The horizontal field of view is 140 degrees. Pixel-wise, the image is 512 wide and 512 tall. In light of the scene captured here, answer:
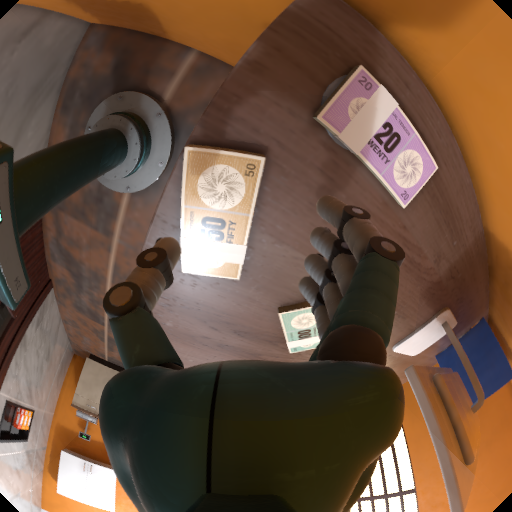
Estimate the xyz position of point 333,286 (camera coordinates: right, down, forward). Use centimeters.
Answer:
(4.8, 1.9, 12.3)

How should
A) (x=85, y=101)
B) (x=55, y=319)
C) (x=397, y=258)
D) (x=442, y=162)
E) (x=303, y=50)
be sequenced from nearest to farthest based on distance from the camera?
1. (x=397, y=258)
2. (x=303, y=50)
3. (x=442, y=162)
4. (x=85, y=101)
5. (x=55, y=319)

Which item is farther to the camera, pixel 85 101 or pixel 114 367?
pixel 114 367

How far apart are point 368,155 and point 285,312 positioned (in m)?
0.221

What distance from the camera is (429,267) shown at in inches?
10.42

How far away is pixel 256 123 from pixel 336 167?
3.28 inches

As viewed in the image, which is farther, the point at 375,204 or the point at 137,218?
the point at 137,218

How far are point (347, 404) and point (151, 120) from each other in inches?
37.74

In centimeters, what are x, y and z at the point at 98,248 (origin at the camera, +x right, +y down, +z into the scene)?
(-100.2, -4.8, 107.7)

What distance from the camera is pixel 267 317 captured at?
12.19 inches

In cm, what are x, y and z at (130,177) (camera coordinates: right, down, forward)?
(-57.4, -35.9, 79.7)

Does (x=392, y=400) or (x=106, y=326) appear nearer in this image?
(x=392, y=400)

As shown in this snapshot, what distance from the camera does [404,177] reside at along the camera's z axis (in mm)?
166

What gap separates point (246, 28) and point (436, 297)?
25.57 inches

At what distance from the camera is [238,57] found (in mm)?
435

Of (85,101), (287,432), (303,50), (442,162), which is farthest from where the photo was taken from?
(85,101)

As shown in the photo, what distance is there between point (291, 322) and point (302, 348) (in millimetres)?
99

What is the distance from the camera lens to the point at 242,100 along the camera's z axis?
0.138 metres

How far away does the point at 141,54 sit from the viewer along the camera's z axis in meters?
0.488

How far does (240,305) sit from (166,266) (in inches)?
7.30

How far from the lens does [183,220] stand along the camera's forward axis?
7.53 inches

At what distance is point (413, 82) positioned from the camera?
112 mm

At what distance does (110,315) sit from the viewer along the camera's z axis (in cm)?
8.1
